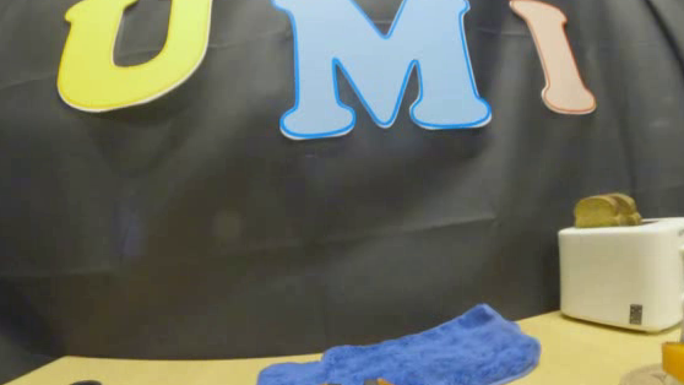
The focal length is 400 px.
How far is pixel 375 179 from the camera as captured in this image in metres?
0.633

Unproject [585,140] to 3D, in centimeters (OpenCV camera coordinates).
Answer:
(48.9, -12.8, 68.3)

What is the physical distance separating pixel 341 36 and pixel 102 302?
676 millimetres

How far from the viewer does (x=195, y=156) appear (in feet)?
2.002

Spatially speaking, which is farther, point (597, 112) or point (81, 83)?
point (597, 112)

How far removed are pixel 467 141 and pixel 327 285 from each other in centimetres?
36.1

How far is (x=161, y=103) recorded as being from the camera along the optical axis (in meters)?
0.606

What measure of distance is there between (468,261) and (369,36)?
47.8 centimetres

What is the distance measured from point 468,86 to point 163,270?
637mm

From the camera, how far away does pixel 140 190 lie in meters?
0.596

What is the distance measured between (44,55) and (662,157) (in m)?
1.321

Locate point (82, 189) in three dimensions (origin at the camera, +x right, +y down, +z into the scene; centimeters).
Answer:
(-44.8, -1.3, 57.6)

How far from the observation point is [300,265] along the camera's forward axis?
2.018ft

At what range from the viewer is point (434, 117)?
2.136 ft

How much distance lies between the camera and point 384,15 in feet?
2.192

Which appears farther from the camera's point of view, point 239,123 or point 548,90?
point 548,90

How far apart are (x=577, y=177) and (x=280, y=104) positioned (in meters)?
0.574

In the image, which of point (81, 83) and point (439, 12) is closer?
point (81, 83)

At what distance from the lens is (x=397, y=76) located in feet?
2.129

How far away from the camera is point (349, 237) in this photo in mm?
623

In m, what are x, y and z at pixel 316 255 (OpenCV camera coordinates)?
(-0.040, 0.113, 0.618)
